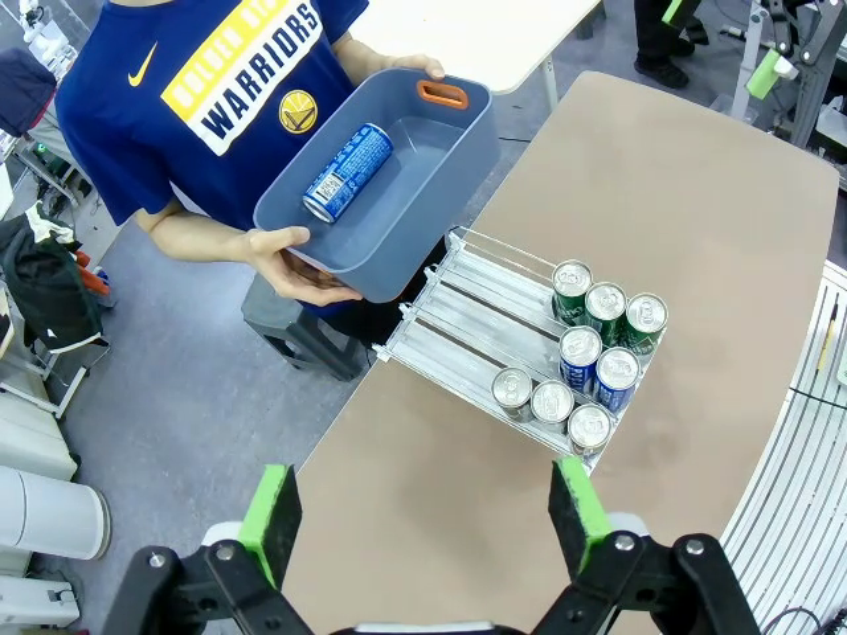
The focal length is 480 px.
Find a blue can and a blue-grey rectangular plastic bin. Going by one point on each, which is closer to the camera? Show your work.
Blue can: at (580, 347), depth ≈ 54.4 cm
Blue-grey rectangular plastic bin: at (440, 122), depth ≈ 60.9 cm
Depths: 54.4 < 60.9
Answer: blue can
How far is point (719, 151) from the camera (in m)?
0.733
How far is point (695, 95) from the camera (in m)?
1.858
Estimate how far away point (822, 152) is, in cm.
139.3
